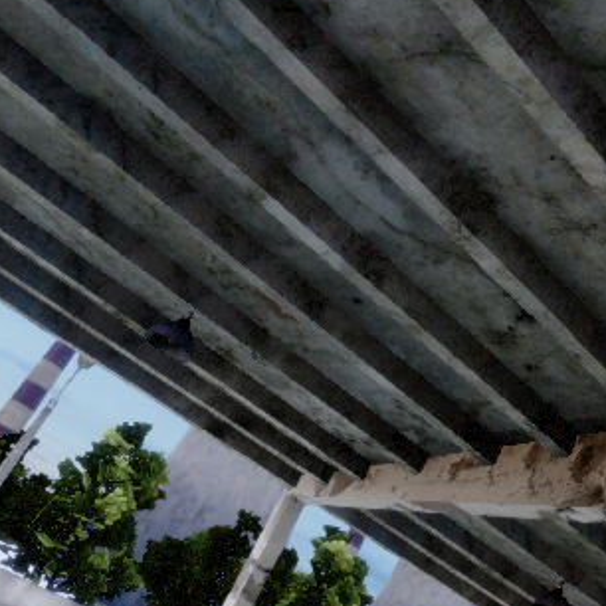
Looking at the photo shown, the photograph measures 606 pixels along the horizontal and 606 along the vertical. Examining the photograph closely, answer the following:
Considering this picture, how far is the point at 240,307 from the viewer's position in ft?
23.1

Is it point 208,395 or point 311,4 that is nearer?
point 311,4

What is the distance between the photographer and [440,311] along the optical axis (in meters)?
5.44

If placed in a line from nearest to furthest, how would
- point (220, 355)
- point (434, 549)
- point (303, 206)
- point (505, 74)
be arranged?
point (505, 74), point (303, 206), point (220, 355), point (434, 549)

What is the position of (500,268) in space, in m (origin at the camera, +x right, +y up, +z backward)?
(1.37, 0.21, -4.37)

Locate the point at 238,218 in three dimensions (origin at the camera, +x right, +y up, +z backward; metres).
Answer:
(-0.53, 0.68, -5.83)

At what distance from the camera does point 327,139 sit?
15.3ft

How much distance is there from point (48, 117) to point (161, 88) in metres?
1.23

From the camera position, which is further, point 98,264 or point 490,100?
point 98,264

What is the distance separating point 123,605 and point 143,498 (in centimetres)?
6178

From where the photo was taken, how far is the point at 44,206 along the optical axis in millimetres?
6608

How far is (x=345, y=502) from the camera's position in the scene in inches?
354

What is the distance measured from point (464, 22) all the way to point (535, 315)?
86.7 inches

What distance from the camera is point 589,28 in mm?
3108

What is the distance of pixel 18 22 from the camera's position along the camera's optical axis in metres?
5.25

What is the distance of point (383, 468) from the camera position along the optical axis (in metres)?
8.48

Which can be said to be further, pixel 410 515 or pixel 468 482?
pixel 410 515

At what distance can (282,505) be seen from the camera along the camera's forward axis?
407 inches

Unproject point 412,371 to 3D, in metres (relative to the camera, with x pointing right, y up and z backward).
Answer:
(1.14, -0.73, -6.39)

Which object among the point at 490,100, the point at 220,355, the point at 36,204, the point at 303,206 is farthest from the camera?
the point at 220,355

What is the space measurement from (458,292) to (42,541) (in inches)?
843

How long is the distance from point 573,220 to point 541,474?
2966 millimetres

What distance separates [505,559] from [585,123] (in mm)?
8273
